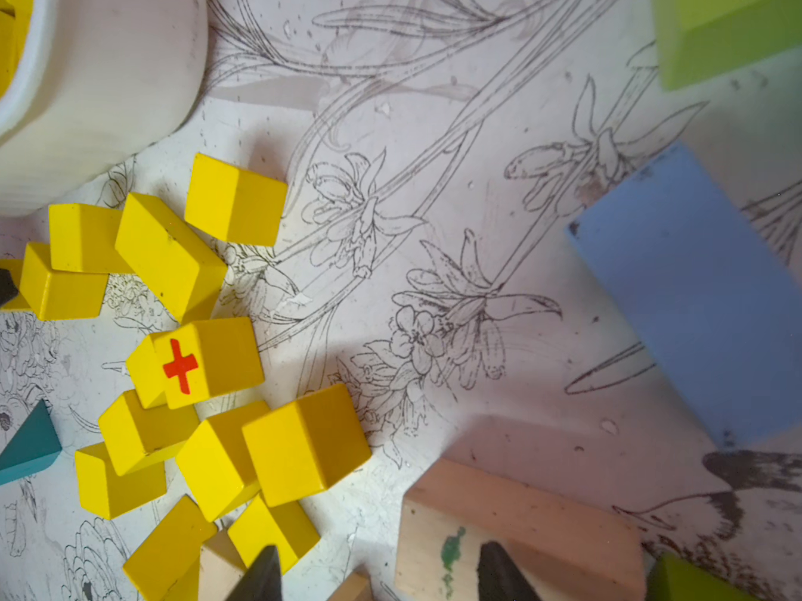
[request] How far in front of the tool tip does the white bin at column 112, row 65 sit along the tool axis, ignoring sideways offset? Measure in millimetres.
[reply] 105 millimetres from the fingertips.
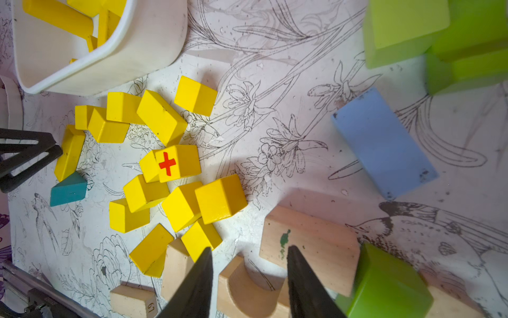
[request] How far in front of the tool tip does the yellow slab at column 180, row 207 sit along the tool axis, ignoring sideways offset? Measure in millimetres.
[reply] 62 millimetres from the fingertips.
